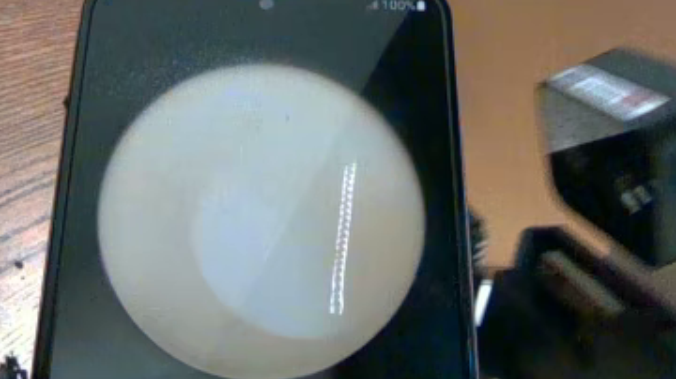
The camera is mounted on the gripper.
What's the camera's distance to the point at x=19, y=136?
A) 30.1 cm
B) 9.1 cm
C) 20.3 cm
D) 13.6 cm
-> C) 20.3 cm
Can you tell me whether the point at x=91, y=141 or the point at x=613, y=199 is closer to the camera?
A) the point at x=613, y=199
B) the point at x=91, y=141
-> B) the point at x=91, y=141
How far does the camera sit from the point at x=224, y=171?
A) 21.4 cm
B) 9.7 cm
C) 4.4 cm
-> B) 9.7 cm
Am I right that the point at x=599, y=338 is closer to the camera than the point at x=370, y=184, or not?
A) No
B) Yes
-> A) No
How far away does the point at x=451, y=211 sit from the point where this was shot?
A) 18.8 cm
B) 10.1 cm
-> B) 10.1 cm
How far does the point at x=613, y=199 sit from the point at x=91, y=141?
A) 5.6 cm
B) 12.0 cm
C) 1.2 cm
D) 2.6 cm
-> B) 12.0 cm
